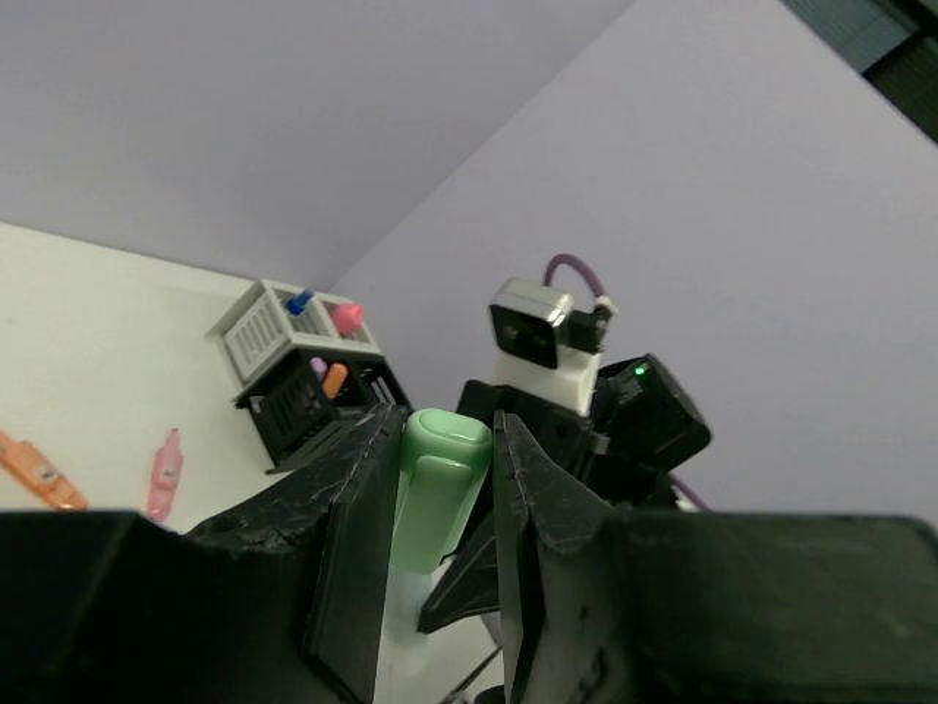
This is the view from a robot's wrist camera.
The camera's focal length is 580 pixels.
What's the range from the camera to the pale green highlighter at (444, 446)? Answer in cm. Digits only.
13.0

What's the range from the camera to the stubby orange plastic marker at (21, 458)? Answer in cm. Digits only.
49.2

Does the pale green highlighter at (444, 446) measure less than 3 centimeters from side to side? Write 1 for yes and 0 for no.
1

